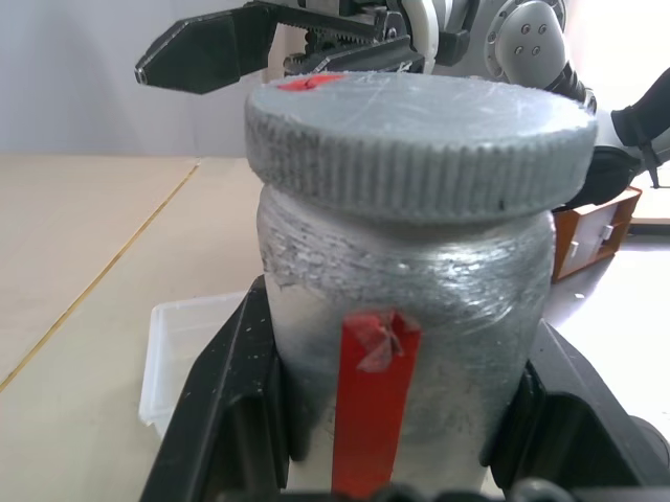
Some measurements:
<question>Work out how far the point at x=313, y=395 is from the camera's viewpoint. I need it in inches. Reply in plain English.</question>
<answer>The camera is 2.5 inches from the point at x=313, y=395.</answer>
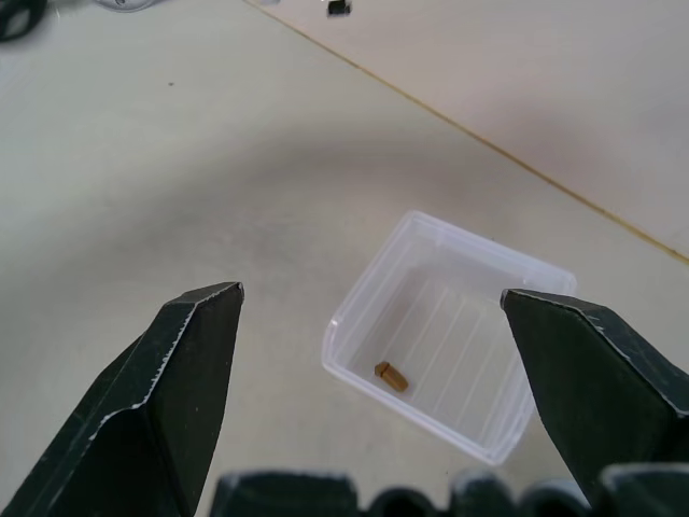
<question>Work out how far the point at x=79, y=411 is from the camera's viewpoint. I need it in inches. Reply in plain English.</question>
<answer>The camera is 2.3 inches from the point at x=79, y=411.</answer>
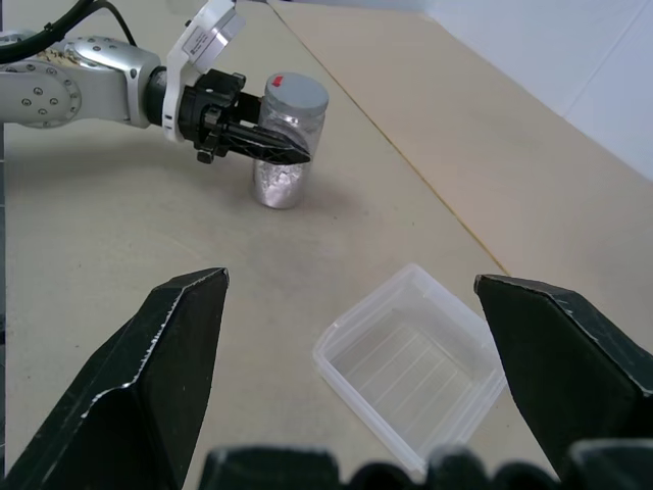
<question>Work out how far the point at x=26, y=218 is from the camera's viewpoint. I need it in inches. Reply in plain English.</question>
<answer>The camera is 11.9 inches from the point at x=26, y=218.</answer>
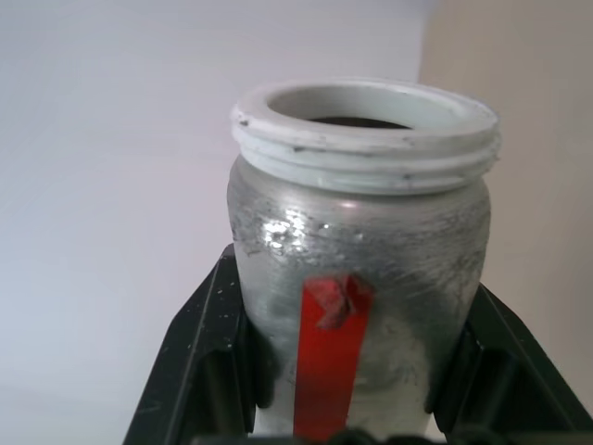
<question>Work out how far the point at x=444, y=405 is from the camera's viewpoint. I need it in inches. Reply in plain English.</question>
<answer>The camera is 2.7 inches from the point at x=444, y=405.</answer>
